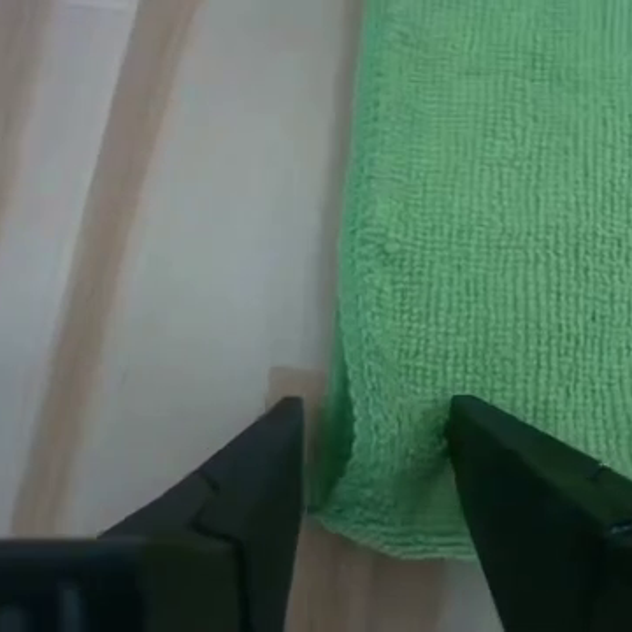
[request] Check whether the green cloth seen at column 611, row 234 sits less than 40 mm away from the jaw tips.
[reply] nope
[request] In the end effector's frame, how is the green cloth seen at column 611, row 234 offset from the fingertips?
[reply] 51 mm to the right; 30 mm up; 25 mm forward
